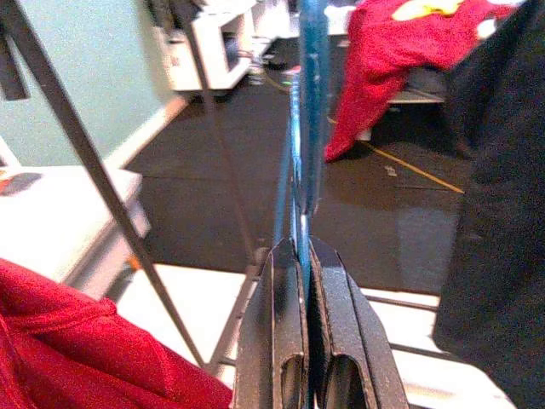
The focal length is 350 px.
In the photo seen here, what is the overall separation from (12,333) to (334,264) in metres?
0.156

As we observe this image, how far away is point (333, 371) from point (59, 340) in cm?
16.7

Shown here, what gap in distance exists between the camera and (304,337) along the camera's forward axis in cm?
6.7

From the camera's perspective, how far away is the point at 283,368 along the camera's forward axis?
64 mm

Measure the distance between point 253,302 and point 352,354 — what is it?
0.025 metres

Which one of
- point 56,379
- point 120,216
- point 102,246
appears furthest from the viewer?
point 102,246

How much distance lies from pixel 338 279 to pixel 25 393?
0.155 meters

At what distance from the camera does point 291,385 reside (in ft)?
0.210

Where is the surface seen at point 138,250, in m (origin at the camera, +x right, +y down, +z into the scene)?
(-0.178, 0.066, 0.451)

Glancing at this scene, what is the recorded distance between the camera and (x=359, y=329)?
71 mm

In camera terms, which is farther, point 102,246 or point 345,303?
point 102,246

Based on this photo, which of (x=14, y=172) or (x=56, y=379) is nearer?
(x=56, y=379)

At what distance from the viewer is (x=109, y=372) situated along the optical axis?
7.98 inches

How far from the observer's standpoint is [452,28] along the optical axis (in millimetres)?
1095

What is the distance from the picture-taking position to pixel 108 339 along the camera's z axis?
200mm

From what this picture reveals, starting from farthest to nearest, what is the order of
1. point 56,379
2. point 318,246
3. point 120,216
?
point 120,216 > point 56,379 > point 318,246

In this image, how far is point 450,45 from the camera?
1.077 metres

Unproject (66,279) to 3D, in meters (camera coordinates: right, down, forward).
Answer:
(-0.434, 0.165, 0.716)

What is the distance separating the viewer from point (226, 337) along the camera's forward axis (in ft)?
2.510

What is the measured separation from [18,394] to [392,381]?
16.1 centimetres

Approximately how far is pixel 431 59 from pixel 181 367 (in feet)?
3.788

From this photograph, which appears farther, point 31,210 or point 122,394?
point 31,210

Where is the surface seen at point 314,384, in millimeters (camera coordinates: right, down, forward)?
(8, 37, 68)
